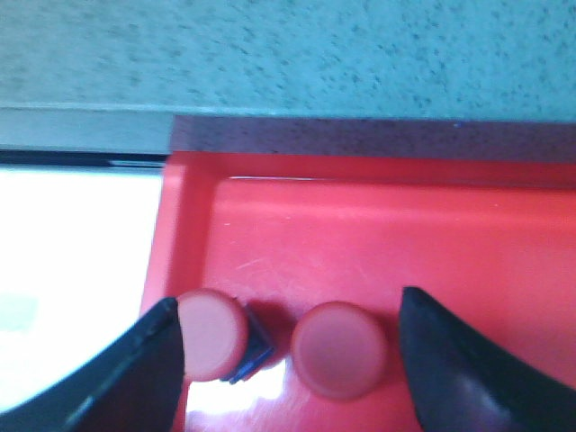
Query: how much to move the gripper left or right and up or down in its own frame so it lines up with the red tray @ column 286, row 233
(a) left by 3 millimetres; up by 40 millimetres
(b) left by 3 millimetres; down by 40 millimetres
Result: (b)
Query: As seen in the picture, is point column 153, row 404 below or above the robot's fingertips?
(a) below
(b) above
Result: (a)
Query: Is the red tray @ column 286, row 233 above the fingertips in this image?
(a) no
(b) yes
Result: (b)
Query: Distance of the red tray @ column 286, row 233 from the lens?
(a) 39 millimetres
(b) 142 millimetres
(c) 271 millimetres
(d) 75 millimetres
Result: (c)
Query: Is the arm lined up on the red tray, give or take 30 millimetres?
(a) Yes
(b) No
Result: (b)
